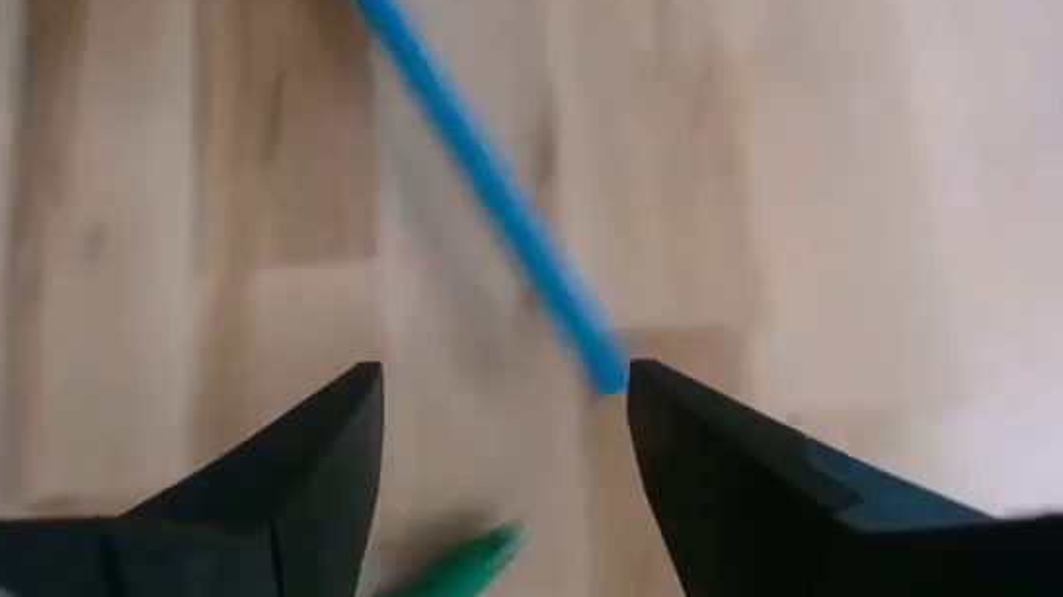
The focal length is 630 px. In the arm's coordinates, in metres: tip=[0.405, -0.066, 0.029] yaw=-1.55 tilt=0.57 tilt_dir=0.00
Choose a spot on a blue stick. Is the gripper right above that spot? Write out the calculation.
Blue stick: pixel (570, 303)
Spot straight below the gripper: (499, 391)
Offset right in the image: about 0.016 m
Offset up in the image: about 0.020 m
Image right, in the arm's axes = (cos(yaw), sin(yaw)) = (cos(-1.55), sin(-1.55)) = (0.021, -1.000)
Image up, in the arm's axes = (-sin(yaw), cos(yaw)) = (1.000, 0.021)
Move = offset right * image right + offset up * image up = 0.016 * (0.021, -1.000) + 0.020 * (1.000, 0.021) = (0.020, -0.016) m
New position = tip + move = (0.405, -0.066) + (0.020, -0.016) = (0.425, -0.082) m
Distance to move = sqrt(0.020^2 + (-0.016)^2) = 0.026 m
Lined up (within 0.02 m)? 0.026 >= 0.02, so no
